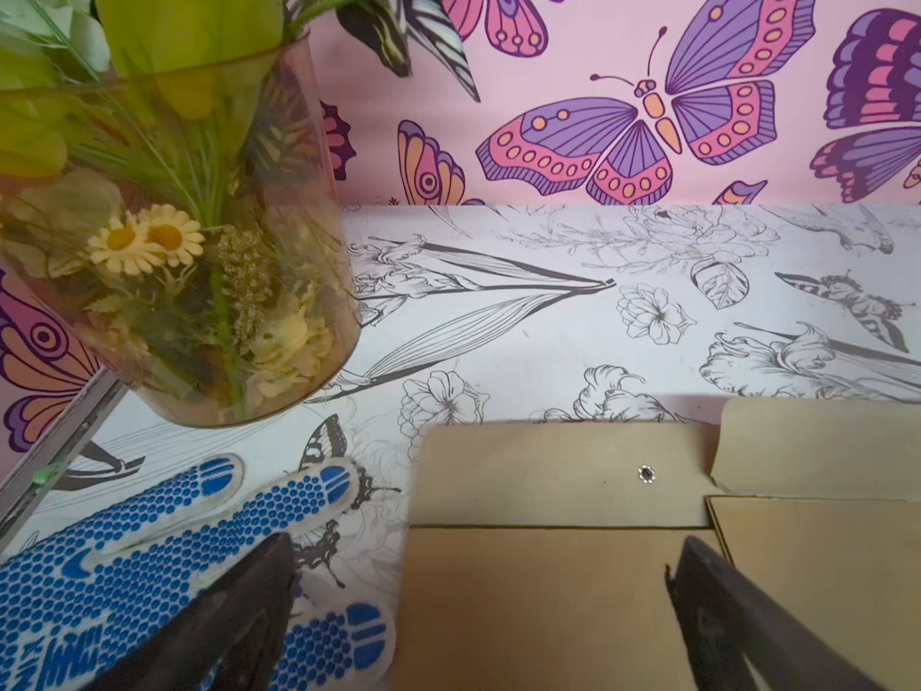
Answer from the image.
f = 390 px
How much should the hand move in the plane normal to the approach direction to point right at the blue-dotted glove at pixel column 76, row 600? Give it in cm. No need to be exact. left 17 cm, then down 8 cm
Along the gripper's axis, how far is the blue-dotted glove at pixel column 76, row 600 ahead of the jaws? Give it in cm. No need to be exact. 4 cm
